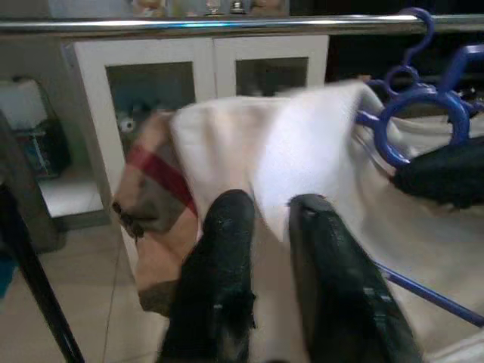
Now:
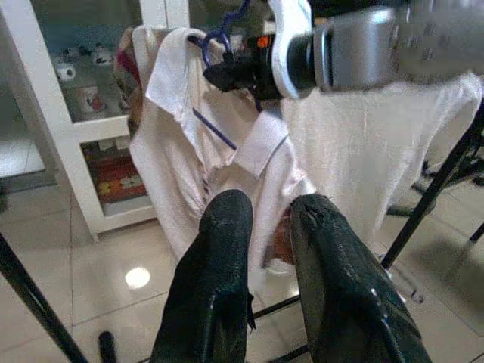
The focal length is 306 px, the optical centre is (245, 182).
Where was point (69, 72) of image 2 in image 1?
[129, 124]
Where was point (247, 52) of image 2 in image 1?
moved
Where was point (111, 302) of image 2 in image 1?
[143, 346]
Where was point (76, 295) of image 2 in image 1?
[112, 334]
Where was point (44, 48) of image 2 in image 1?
[111, 105]
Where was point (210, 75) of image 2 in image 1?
moved
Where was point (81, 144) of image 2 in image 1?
hidden
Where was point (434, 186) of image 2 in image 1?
out of view
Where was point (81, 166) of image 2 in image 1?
hidden
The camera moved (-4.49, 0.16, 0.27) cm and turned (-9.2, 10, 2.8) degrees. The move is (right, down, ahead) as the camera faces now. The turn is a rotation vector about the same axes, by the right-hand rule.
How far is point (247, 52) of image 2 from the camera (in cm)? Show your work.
In image 1: it moved, so can't triangulate
Depth ~ 28.7 cm
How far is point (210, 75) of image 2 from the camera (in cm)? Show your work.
In image 1: it moved, so can't triangulate
Depth ~ 31.9 cm
